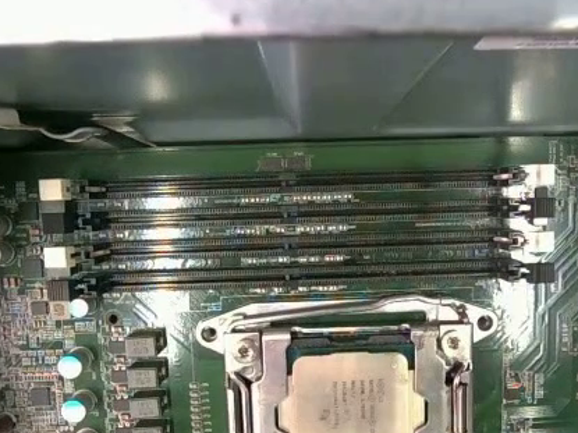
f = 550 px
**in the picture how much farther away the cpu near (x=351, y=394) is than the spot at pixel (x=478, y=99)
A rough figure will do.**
Approximately 5 centimeters.

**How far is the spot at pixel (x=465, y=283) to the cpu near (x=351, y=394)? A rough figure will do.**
5 centimeters

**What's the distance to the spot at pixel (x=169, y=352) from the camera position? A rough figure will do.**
19 centimeters or so.

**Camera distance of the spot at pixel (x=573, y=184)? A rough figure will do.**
Maybe 18 centimeters.

